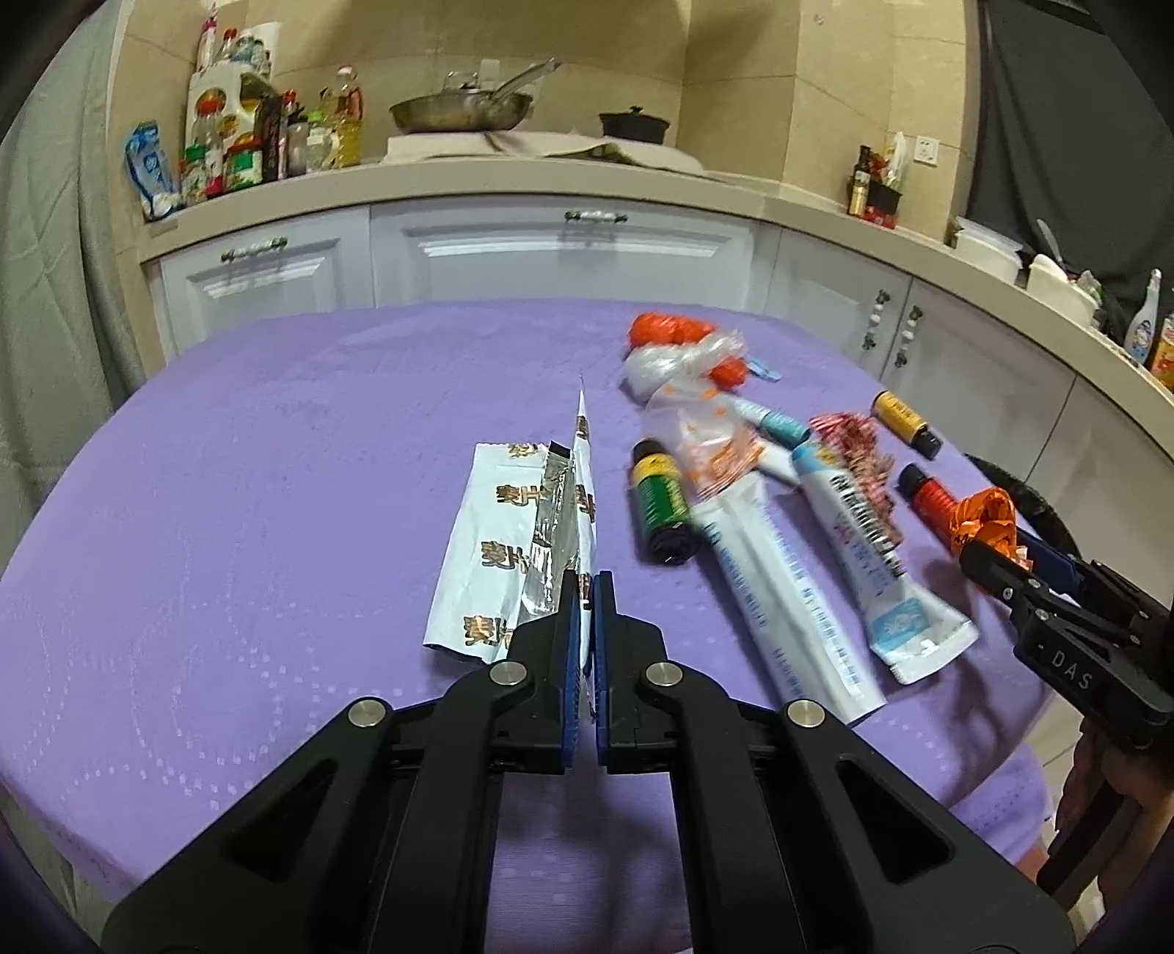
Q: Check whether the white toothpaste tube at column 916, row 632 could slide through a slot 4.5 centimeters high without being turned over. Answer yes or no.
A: Yes.
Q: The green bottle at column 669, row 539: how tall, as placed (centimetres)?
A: The green bottle at column 669, row 539 stands 2.1 centimeters high.
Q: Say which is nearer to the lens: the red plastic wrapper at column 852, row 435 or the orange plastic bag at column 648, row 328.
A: Between the red plastic wrapper at column 852, row 435 and the orange plastic bag at column 648, row 328, the one that comes first in depth is the red plastic wrapper.
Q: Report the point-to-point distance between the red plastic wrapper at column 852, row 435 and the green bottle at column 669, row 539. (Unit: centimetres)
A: Measured point to point, the red plastic wrapper at column 852, row 435 and the green bottle at column 669, row 539 are 14.8 centimeters apart.
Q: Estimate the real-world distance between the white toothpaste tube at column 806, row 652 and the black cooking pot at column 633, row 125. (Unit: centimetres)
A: The real-world distance between the white toothpaste tube at column 806, row 652 and the black cooking pot at column 633, row 125 is approximately 115.0 centimeters.
